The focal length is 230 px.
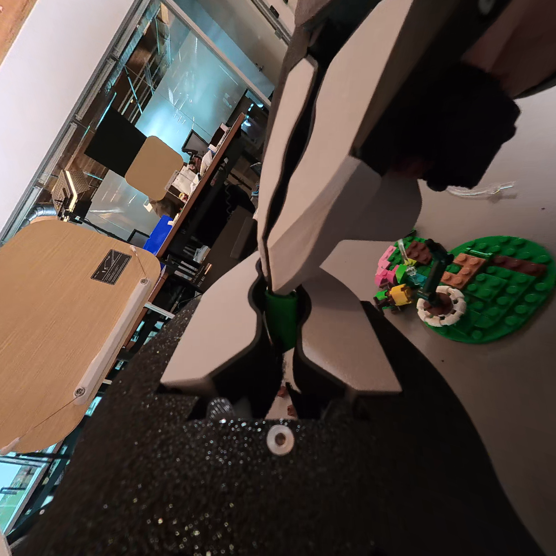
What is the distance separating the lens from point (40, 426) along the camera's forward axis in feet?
1.013

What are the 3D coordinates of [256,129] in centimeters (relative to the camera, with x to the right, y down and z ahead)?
(-43.1, -292.1, 460.1)

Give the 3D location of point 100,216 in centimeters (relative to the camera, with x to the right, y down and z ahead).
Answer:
(-254.7, -87.8, 334.4)

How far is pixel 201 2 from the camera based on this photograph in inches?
144.56

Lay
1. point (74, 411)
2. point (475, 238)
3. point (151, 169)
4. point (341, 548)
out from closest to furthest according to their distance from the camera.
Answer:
point (341, 548), point (475, 238), point (74, 411), point (151, 169)

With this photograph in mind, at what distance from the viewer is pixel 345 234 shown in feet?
0.259

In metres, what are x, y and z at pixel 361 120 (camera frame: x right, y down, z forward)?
(0.022, -0.042, 0.062)

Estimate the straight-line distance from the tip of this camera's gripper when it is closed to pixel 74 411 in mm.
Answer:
396

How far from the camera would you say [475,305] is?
0.147 metres

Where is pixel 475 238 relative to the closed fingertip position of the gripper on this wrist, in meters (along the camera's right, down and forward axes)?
(0.148, -0.020, 0.032)

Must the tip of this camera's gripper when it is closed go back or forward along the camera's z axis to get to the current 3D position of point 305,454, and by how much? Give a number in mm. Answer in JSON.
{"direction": "back", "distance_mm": 96}

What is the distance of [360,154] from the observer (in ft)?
0.202

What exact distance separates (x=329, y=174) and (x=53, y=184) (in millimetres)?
4476

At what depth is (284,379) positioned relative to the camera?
0.261 metres

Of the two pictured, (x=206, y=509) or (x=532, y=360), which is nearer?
(x=206, y=509)

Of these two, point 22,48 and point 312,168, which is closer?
point 312,168

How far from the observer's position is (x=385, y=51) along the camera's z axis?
0.193 ft

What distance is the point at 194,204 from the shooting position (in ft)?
5.550

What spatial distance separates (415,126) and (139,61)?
14.870 ft

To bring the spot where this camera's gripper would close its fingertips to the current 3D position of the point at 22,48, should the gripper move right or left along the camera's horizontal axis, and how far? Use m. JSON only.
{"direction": "left", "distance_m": 2.787}

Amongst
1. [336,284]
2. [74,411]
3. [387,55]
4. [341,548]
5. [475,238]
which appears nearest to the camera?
[341,548]

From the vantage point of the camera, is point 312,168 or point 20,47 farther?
point 20,47

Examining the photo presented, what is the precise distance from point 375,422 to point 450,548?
0.021 meters

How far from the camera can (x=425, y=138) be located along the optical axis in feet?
0.224

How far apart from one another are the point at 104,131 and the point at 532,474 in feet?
5.800

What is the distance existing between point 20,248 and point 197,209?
1.388m

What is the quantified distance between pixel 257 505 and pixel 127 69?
4.555 metres
